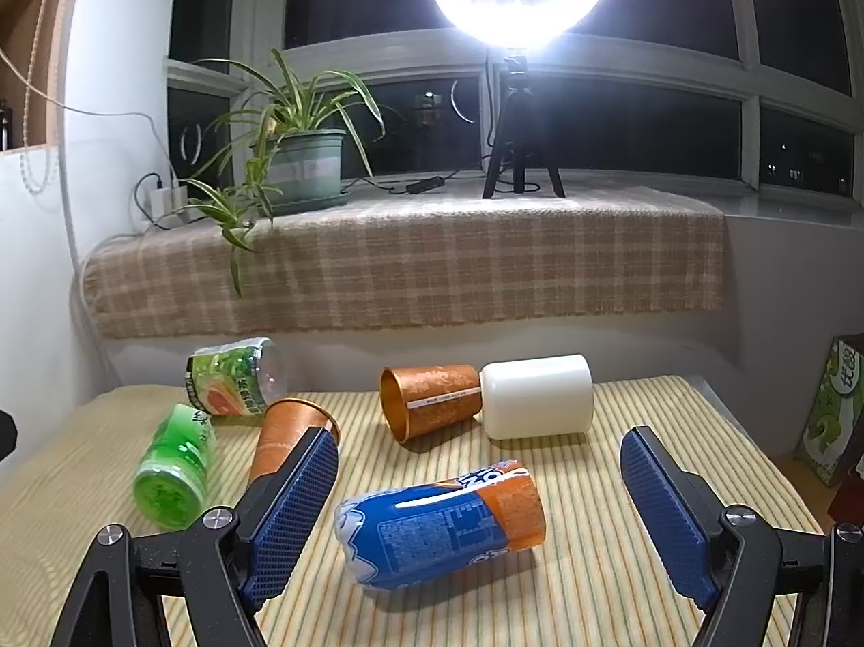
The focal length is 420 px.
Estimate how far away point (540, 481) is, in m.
0.322
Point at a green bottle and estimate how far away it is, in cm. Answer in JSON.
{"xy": [174, 469], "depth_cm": 23.6}
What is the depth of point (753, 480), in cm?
28.6
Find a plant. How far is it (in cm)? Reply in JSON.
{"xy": [299, 106], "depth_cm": 50.8}
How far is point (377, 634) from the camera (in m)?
0.192
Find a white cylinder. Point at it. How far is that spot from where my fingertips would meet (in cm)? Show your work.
Where the fingertips would meet: at (483, 433), depth: about 12.9 cm
White cylinder: at (530, 399), depth: about 34.9 cm
Ahead = object depth - fingertip depth = 34.9 - 12.9 = 22.0 cm
Right of the fingertips: about 4.2 cm
Down from the fingertips: about 3.2 cm
Distance = sqrt(ahead^2 + right^2 + down^2) = sqrt(22.0^2 + 4.2^2 + 3.2^2) = 22.6 cm
